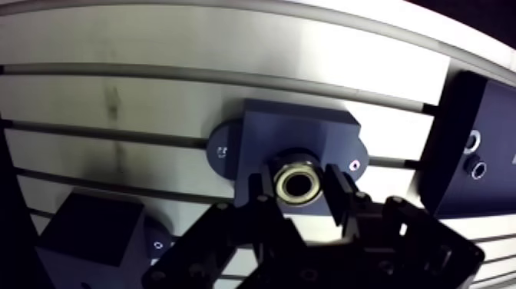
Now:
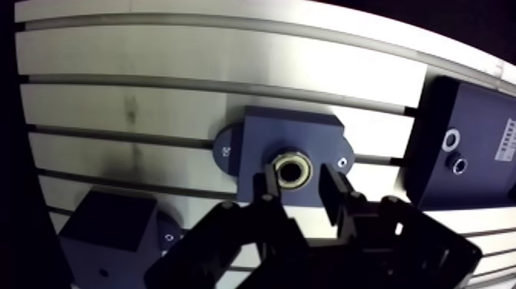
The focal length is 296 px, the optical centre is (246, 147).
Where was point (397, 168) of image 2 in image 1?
[412, 172]
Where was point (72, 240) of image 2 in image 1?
[50, 251]
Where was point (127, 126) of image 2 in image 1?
[109, 122]
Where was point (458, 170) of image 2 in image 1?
[476, 174]
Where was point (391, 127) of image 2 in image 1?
[409, 126]
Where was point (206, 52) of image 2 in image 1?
[199, 36]
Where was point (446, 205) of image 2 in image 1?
[463, 212]
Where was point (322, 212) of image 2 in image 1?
[328, 221]
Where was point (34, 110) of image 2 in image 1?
[9, 104]
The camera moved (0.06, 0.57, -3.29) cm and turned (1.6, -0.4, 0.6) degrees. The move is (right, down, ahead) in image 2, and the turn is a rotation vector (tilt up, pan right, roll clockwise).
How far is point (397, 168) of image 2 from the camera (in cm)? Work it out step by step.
Same point in image 1: (412, 172)
Lens distortion: too large to triangulate
Estimated depth ≈ 25.5 cm
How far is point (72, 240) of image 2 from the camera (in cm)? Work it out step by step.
Same point in image 1: (50, 251)
Lens distortion: too large to triangulate
Estimated depth ≈ 20.3 cm
